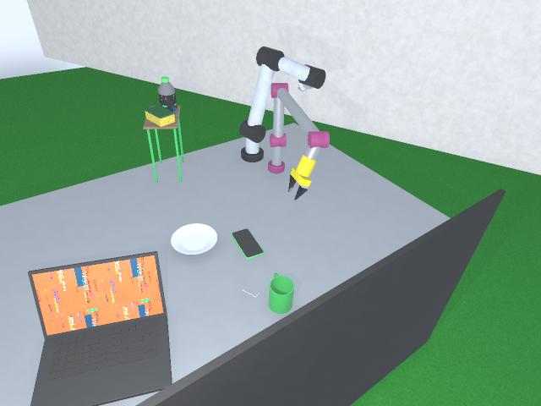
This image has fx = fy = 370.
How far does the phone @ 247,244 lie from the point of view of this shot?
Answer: 1.337 meters
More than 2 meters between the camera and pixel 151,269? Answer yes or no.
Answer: no
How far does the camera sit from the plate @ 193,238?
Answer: 1.352 meters
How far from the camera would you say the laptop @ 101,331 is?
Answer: 1.032 meters
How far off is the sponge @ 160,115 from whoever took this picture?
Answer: 1.444 meters
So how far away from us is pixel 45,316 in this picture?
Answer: 0.993 meters
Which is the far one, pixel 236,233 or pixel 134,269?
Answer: pixel 236,233
